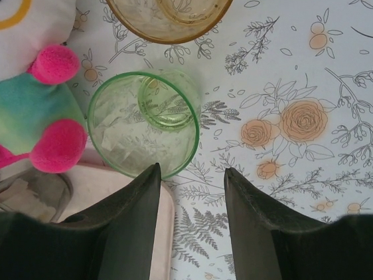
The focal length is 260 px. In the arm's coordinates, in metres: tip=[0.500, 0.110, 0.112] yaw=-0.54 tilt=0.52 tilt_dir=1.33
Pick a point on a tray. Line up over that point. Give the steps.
Tray: at (101, 182)
Where the gripper would land: (211, 121)
Error right in the image ≈ -0.115 m
Error up in the image ≈ -0.074 m
Image right, in the arm's axes = (cos(yaw), sin(yaw)) = (cos(-0.54), sin(-0.54)) = (0.858, -0.514)
Image up, in the arm's axes = (-sin(yaw), cos(yaw)) = (0.514, 0.858)
Move = error right × image right + error up × image up = -0.115 × (0.858, -0.514) + (-0.074) × (0.514, 0.858) = (-0.137, -0.004) m
New position = tip + move = (0.500, 0.110) + (-0.137, -0.004) = (0.363, 0.106) m
Distance to move = √((-0.137)² + (-0.004)²) = 0.137 m
Already lined up (within 0.02 m)? 0.137 ≥ 0.02, so no
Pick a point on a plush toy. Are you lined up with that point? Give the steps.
Plush toy: at (21, 79)
Where the gripper would land: (211, 121)
Error right in the image ≈ -0.131 m
Error up in the image ≈ 0.043 m
Image right, in the arm's axes = (cos(yaw), sin(yaw)) = (cos(-0.54), sin(-0.54)) = (0.858, -0.514)
Image up, in the arm's axes = (-sin(yaw), cos(yaw)) = (0.514, 0.858)
Move = error right × image right + error up × image up = -0.131 × (0.858, -0.514) + 0.043 × (0.514, 0.858) = (-0.090, 0.104) m
New position = tip + move = (0.500, 0.110) + (-0.090, 0.104) = (0.410, 0.214) m
Distance to move = √((-0.090)² + 0.104²) = 0.138 m
Lined up (within 0.02 m)? 0.138 ≥ 0.02, so no
